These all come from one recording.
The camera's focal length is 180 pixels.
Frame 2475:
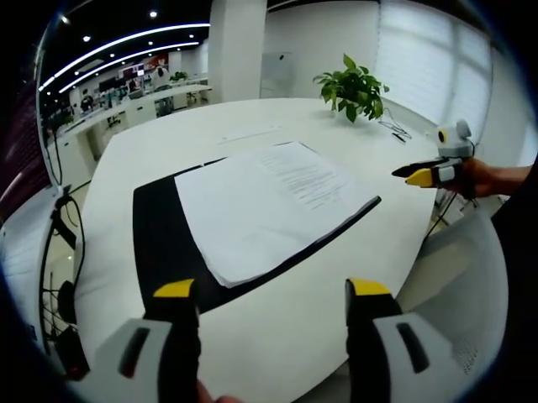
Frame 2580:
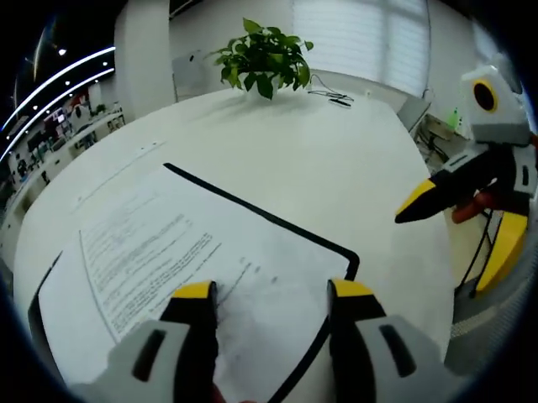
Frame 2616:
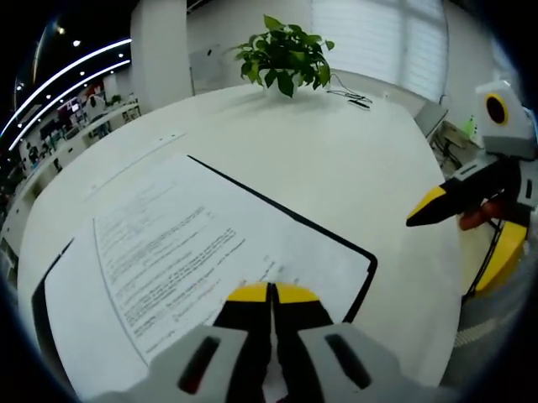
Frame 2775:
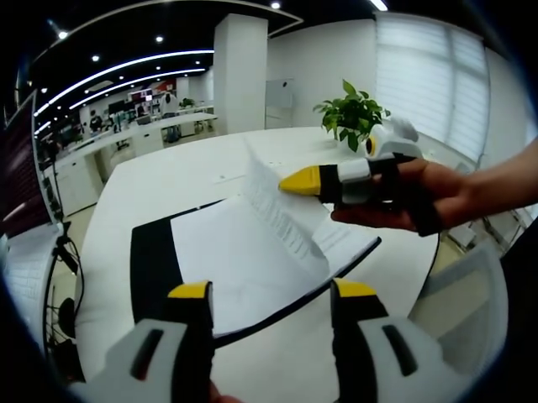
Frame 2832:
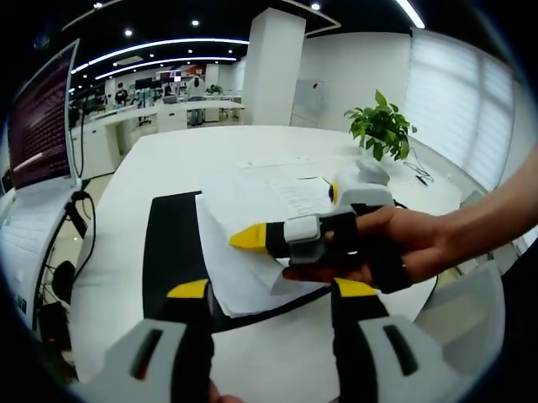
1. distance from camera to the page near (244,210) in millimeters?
357 millimeters, roughly.
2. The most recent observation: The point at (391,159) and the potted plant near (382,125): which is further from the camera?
the point at (391,159)
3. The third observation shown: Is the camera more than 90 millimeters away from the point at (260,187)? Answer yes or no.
yes
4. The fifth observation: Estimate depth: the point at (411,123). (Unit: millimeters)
About 1622 millimeters from the camera.
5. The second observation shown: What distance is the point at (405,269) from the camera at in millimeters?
It's 129 millimeters away.
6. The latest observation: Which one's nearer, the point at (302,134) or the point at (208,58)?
The closer one is the point at (302,134).
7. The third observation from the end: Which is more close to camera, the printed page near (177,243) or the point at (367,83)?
The printed page near (177,243) is closer to the camera.
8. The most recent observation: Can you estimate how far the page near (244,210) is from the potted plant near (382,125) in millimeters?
My estimate is 805 millimeters.
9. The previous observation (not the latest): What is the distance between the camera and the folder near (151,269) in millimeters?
It's roughly 256 millimeters from the lens.
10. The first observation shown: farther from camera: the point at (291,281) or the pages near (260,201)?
Probably the pages near (260,201).
